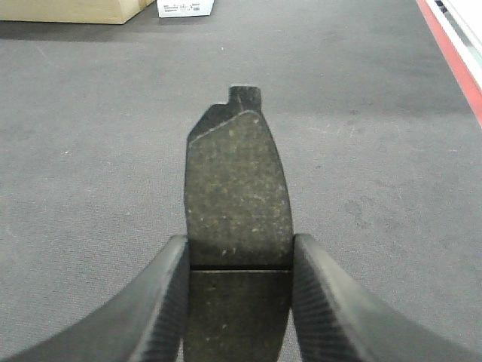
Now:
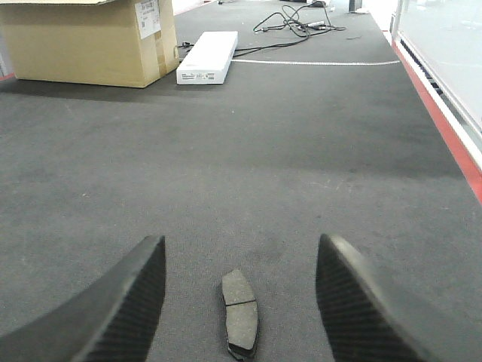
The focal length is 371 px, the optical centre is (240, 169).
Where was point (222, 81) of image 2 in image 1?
[209, 12]
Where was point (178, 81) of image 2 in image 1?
[161, 14]
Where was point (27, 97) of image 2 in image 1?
out of view
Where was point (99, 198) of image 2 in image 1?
[82, 156]
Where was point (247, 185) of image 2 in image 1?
hidden
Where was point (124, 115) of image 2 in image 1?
[103, 57]
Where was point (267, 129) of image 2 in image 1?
[261, 67]
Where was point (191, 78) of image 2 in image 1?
[174, 10]
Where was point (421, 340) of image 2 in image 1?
on the gripper
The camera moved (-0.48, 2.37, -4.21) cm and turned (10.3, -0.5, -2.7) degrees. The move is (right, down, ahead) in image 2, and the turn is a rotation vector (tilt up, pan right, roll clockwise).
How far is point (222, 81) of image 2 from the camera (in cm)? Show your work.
In image 1: (209, 12)
Lens distortion: small
With the camera's turn undone = (209, 12) rotated by (-10.3, 0.5, 2.7) degrees = (219, 85)
Disparity in y = 85 − 81 = 4 px, too small to triangulate
Depth by eye ≈ 110.7 cm
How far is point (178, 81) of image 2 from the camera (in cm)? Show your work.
In image 1: (161, 14)
Lens distortion: small
With the camera's turn undone = (161, 14) rotated by (-10.3, 0.5, 2.7) degrees = (174, 85)
Disparity in x = 174 − 178 = -4 px, too small to triangulate
Depth by eye ≈ 110.6 cm
